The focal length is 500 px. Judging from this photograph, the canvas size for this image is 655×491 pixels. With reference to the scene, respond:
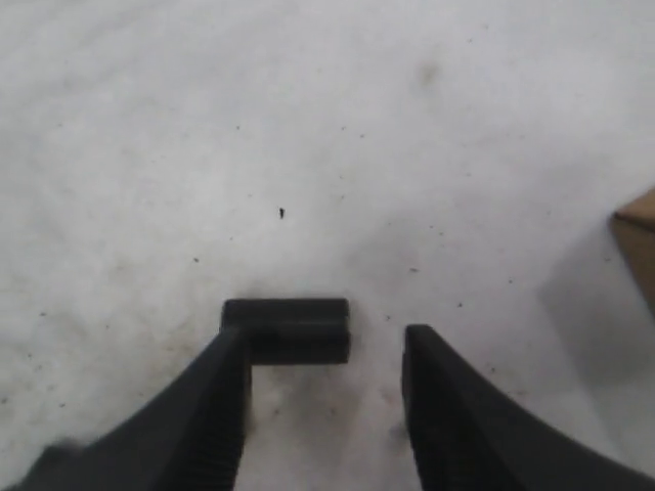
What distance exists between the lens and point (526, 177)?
0.15 meters

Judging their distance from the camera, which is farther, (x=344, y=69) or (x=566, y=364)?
(x=566, y=364)

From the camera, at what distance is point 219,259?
0.476ft

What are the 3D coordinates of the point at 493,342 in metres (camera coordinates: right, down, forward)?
(0.052, 0.037, 0.158)

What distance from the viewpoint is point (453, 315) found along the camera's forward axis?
15.5cm

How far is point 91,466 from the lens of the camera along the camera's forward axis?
64 millimetres

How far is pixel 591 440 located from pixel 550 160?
95 millimetres

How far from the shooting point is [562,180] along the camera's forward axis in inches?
5.89

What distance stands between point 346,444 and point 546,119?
0.381 ft

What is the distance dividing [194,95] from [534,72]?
0.10m

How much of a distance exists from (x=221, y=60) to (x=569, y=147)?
0.336ft

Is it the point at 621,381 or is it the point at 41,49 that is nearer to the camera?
the point at 41,49

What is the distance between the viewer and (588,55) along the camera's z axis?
0.470ft

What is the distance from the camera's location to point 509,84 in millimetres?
143

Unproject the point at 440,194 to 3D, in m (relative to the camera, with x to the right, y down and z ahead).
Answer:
(0.033, -0.008, 0.147)

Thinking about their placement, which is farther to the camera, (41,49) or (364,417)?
(364,417)

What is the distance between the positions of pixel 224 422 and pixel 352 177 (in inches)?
3.02

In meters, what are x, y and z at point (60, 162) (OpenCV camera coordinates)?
(-0.072, -0.017, 0.136)

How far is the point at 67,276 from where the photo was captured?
0.14m

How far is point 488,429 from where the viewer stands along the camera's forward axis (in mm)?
74
